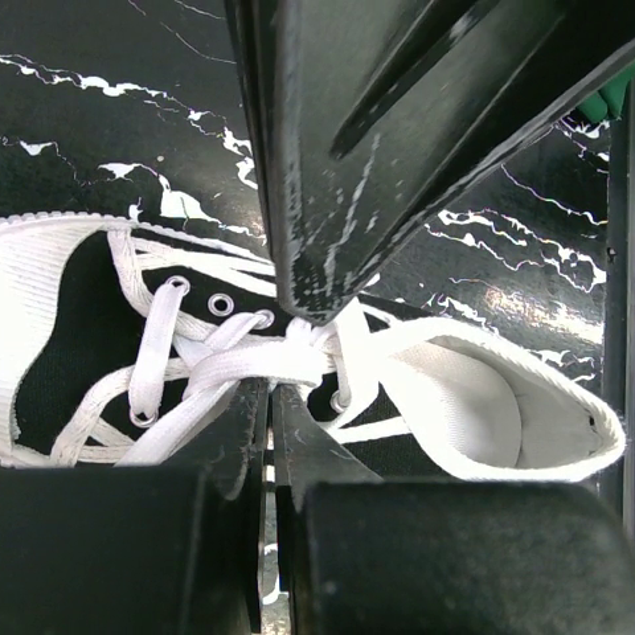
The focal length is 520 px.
The shoe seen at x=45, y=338 is positioned to the gripper's left.
The image puts the shoe at a depth of 16.3 cm.
